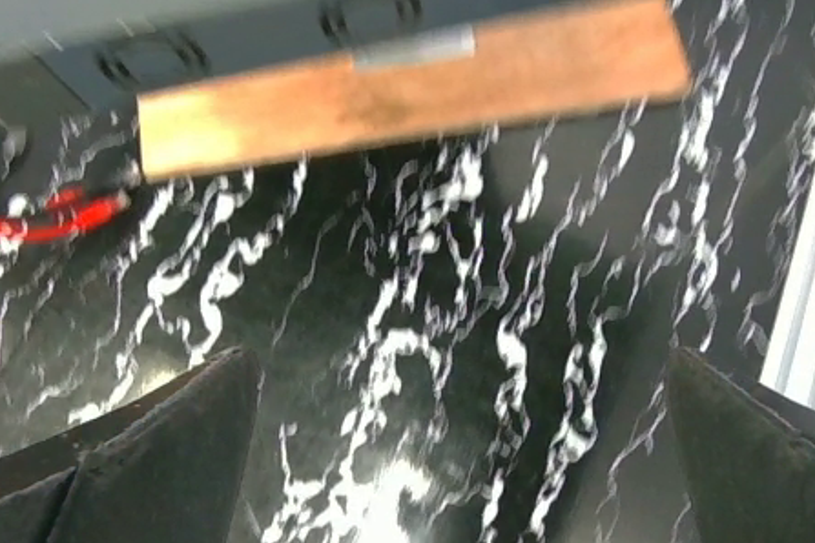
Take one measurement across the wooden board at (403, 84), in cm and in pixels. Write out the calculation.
Actual span ≈ 43.9 cm
Edge pixels: (141, 126), (678, 41)
Span in pixels = √((678 - 141)² + (126 - 41)²) = 544 px
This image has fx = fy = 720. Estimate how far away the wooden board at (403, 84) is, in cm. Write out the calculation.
Distance = focal length × actual span / span in pixels = 720 × 43.9 / 544 = 58.1 cm
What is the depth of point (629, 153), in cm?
57.4
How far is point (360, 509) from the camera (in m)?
0.489
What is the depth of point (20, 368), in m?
0.508
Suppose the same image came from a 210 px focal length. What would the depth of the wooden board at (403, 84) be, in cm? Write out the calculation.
Distance = focal length × actual span / span in pixels = 210 × 43.9 / 544 = 16.9 cm
